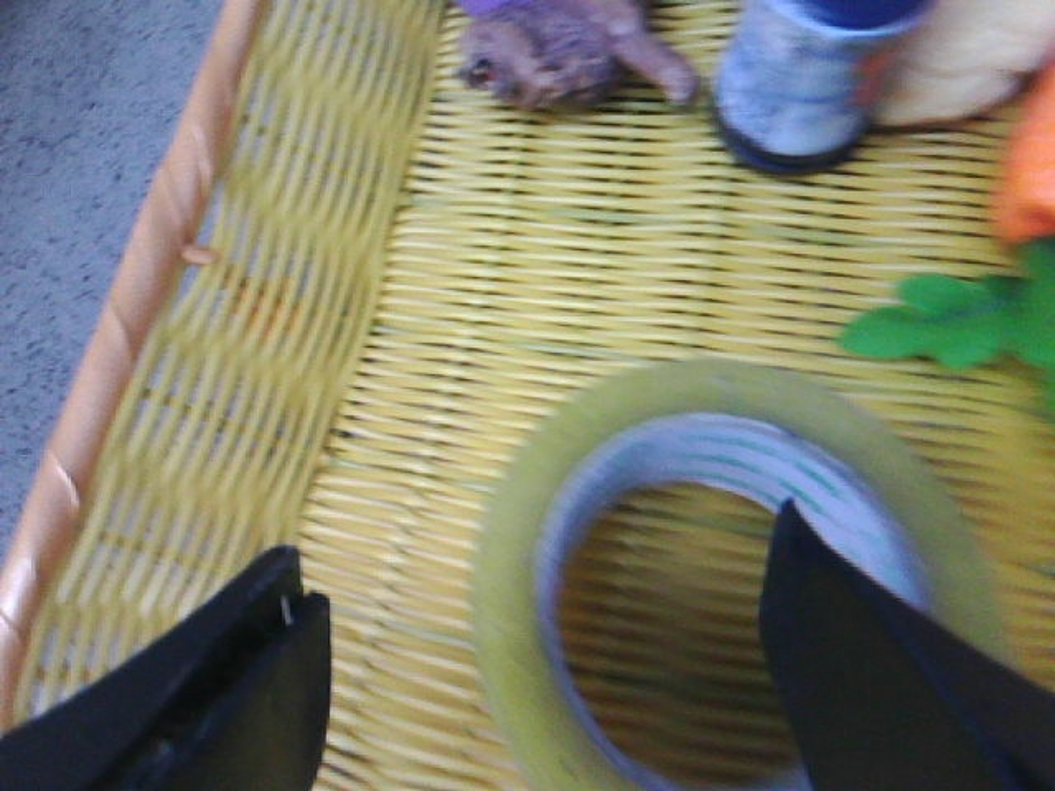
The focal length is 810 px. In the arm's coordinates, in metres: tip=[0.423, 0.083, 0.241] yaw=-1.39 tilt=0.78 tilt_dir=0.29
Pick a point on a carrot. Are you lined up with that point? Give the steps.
Carrot: at (1024, 205)
Going straight down, the gripper lands at: (588, 663)
Offset right in the picture ≈ 0.128 m
Offset up in the picture ≈ 0.115 m
Picture right, in the arm's axes = (cos(yaw), sin(yaw)) = (cos(-1.39), sin(-1.39)) = (0.180, -0.984)
Picture up, in the arm's axes = (-sin(yaw), cos(yaw)) = (0.984, 0.180)
Move = offset right × picture right + offset up × picture up = 0.128 × (0.180, -0.984) + 0.115 × (0.984, 0.180) = (0.136, -0.105) m
Goal = tip + move = (0.423, 0.083) + (0.136, -0.105) = (0.559, -0.022) m
Length of the move = √(0.136² + (-0.105)²) = 0.172 m
Lined up (within 0.02 m)? 0.172 ≥ 0.02, so no
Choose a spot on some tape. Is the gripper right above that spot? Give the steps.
Tape: at (755, 432)
Going straight down, the gripper lands at: (588, 663)
Offset right in the picture ≈ 0.045 m
Offset up in the picture ≈ 0.049 m
Picture right, in the arm's axes = (cos(yaw), sin(yaw)) = (cos(-1.39), sin(-1.39)) = (0.180, -0.984)
Picture up, in the arm's axes = (-sin(yaw), cos(yaw)) = (0.984, 0.180)
Move = offset right × picture right + offset up × picture up = 0.045 × (0.180, -0.984) + 0.049 × (0.984, 0.180) = (0.056, -0.035) m
Goal = tip + move = (0.423, 0.083) + (0.056, -0.035) = (0.479, 0.048) m
Length of the move = √(0.056² + (-0.035)²) = 0.066 m
Lined up (within 0.02 m)? 0.066 ≥ 0.02, so no
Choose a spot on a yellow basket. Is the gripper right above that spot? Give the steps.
Yellow basket: at (383, 264)
Going straight down, the gripper lands at: (588, 663)
Offset right in the picture ≈ -0.063 m
Offset up in the picture ≈ 0.129 m
Picture right, in the arm's axes = (cos(yaw), sin(yaw)) = (cos(-1.39), sin(-1.39)) = (0.180, -0.984)
Picture up, in the arm's axes = (-sin(yaw), cos(yaw)) = (0.984, 0.180)
Move = offset right × picture right + offset up × picture up = -0.063 × (0.180, -0.984) + 0.129 × (0.984, 0.180) = (0.116, 0.085) m
Goal = tip + move = (0.423, 0.083) + (0.116, 0.085) = (0.539, 0.168) m
Length of the move = √(0.116² + 0.085²) = 0.144 m
Lined up (within 0.02 m)? 0.144 ≥ 0.02, so no
